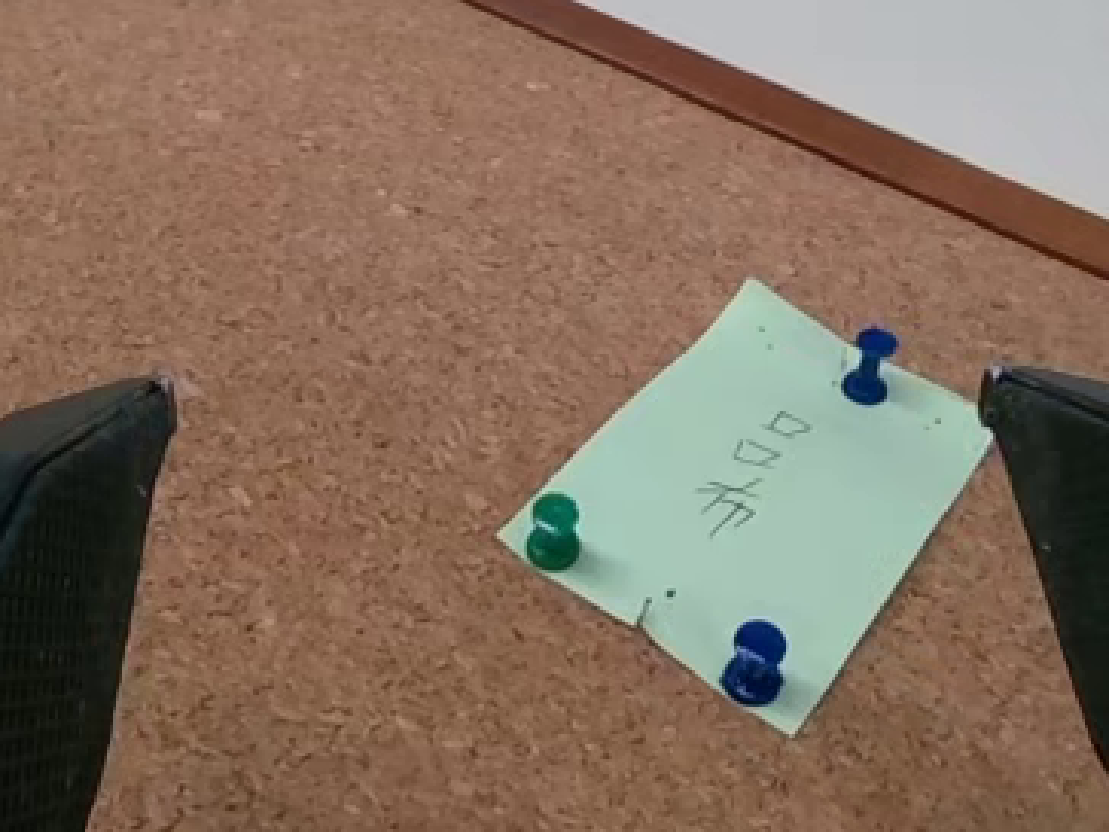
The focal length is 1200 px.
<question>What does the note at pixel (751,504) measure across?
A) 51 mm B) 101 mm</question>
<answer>A)</answer>
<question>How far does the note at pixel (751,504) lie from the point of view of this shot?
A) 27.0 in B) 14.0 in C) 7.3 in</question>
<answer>C)</answer>
